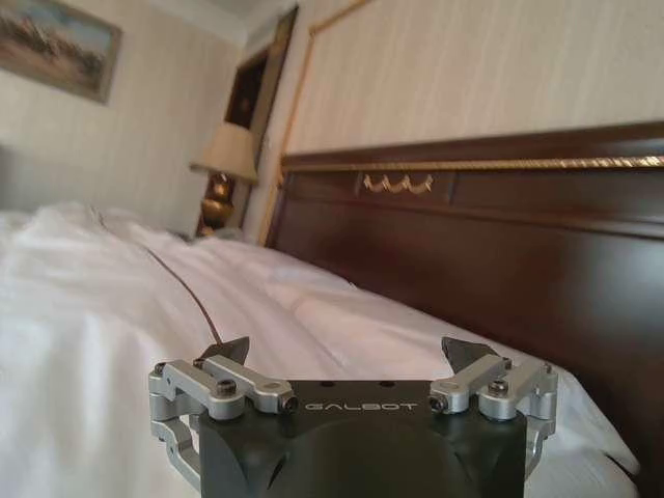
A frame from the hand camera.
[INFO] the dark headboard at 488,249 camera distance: 3.5 feet
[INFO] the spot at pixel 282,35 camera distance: 9.1 feet
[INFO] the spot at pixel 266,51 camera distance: 10.1 feet
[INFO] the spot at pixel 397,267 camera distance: 4.4 feet
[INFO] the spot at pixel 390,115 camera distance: 5.2 feet
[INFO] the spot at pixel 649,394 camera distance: 2.5 feet
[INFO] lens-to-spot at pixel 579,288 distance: 2.9 feet
